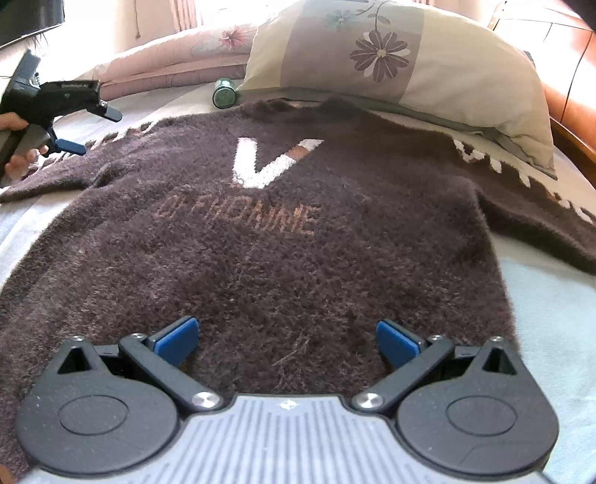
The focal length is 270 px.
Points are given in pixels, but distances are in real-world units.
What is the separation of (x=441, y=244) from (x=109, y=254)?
0.26 metres

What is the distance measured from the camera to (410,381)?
0.207ft

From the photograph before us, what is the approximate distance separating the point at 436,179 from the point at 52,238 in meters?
0.39

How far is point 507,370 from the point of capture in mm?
61

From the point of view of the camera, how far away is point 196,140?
1.102ft

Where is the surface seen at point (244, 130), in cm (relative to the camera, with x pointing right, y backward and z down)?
(-6.0, -34.7, -16.9)

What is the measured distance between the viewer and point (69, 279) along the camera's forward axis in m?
0.18

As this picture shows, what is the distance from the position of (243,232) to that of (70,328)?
0.489 feet

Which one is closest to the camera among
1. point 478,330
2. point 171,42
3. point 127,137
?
point 478,330

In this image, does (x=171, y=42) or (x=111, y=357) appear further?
(x=171, y=42)

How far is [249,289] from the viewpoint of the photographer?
0.549 ft

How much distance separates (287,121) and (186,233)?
0.796 feet

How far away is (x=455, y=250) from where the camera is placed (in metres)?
0.18

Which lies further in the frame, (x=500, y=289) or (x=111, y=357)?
(x=500, y=289)

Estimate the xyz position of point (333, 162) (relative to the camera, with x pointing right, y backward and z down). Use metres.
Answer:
(0.046, -0.272, -0.095)

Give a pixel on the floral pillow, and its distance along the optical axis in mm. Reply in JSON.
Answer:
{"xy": [402, 63], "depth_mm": 371}

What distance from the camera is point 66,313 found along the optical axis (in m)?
0.15

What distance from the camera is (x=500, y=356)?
6.8cm
